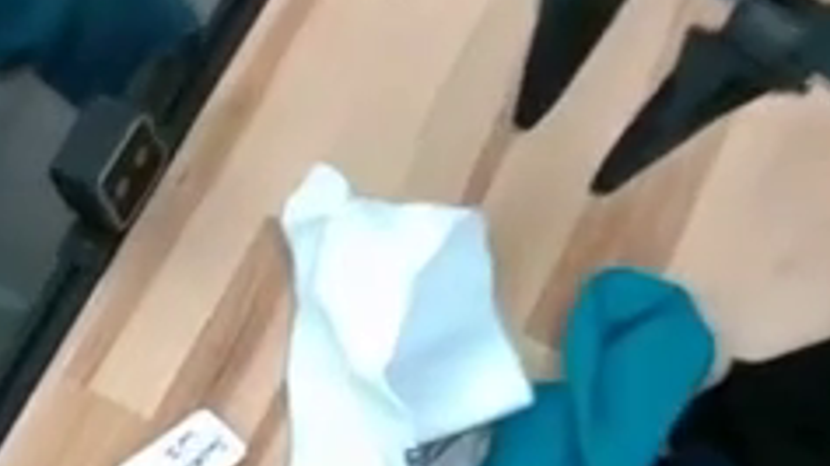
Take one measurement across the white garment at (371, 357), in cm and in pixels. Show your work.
Real size ≈ 9.9 cm
Opposite edges: (288, 360), (516, 354)
Apparent size = √((516 − 288)² + (360 − 354)²) = 228 px
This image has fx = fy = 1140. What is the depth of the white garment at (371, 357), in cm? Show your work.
Depth = focal length × real size / apparent size = 1140 × 9.9 / 228 = 49.5 cm
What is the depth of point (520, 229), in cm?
53.0
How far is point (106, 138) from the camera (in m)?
0.488
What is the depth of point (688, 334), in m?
0.497
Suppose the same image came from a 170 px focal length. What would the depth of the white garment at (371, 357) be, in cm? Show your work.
Depth = focal length × real size / apparent size = 170 × 9.9 / 228 = 7.4 cm
